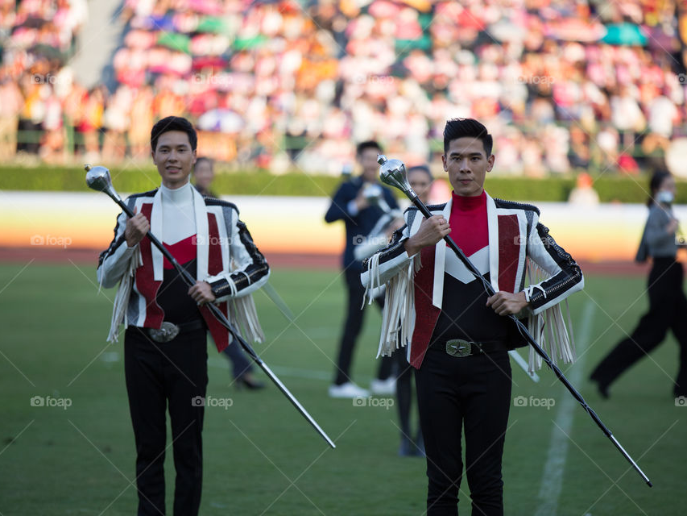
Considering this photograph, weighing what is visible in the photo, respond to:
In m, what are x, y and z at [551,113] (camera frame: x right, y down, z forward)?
(4.55, -3.16, 42.16)

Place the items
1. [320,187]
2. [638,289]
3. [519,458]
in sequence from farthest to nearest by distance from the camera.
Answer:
1. [320,187]
2. [638,289]
3. [519,458]

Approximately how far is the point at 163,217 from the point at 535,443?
512 centimetres

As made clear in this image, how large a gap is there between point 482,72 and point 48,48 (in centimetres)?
1004

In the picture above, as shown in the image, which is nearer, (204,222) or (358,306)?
(204,222)

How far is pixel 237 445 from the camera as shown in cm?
1254

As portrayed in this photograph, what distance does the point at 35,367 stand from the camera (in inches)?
677

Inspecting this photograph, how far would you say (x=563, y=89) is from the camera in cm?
4250

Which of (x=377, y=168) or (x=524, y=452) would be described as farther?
(x=377, y=168)

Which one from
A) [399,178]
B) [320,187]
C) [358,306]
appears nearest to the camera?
[399,178]

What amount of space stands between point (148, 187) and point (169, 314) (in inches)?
1184

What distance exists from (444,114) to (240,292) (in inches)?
1347

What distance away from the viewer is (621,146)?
4149cm

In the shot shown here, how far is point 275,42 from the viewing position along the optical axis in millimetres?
43794

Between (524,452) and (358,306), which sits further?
(358,306)

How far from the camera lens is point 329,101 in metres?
42.8

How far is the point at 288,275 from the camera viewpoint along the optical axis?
32.2 meters

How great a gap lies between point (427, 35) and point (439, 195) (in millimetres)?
8580

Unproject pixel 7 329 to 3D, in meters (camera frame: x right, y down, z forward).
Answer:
(-3.68, 0.78, 21.14)

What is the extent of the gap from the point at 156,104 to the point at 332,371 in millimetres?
24660

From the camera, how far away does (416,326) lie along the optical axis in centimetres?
747

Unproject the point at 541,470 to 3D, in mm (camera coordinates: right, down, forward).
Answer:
(1184, 1269, 11515)

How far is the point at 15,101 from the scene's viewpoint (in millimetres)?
42147
